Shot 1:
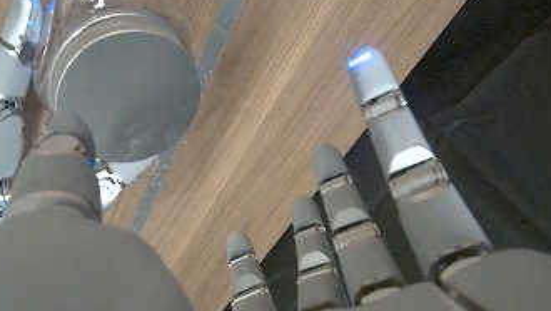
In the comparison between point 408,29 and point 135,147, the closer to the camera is point 135,147.
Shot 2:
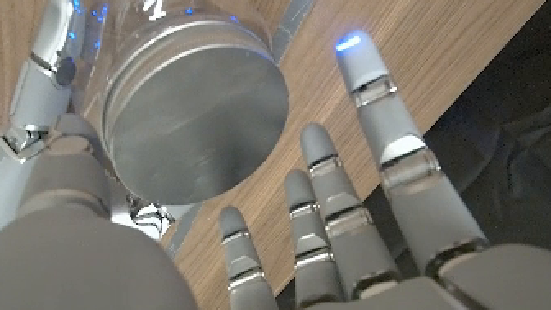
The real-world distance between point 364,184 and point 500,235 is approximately 144 mm.
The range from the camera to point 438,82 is 393 mm.
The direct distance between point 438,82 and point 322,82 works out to 135 mm.
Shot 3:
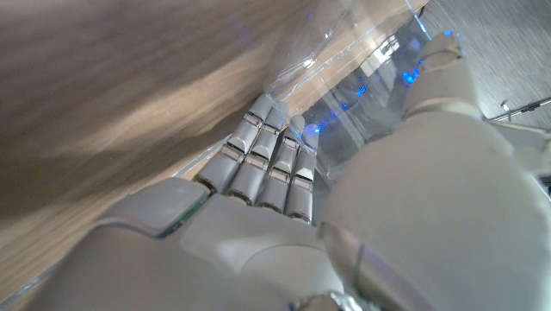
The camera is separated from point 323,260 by 62 mm.
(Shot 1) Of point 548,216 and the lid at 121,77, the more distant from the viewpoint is point 548,216.
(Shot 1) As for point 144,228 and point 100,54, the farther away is point 144,228.
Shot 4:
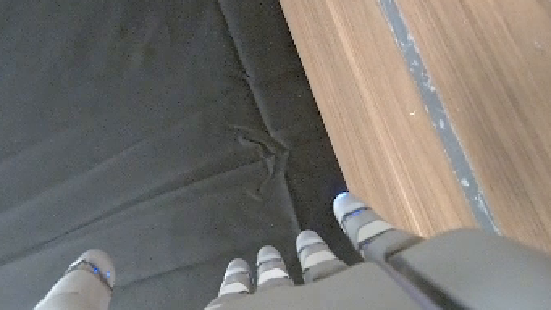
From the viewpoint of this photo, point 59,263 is 456 mm away.
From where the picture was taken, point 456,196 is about 264 mm away.
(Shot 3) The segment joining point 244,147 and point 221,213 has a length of 40 mm.
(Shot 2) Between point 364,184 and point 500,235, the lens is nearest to point 500,235.
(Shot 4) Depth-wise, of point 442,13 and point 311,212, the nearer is point 442,13.
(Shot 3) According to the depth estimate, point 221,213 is 67 mm from the camera.
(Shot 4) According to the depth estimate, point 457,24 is 224 mm from the camera.
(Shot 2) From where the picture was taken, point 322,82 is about 333 mm away.
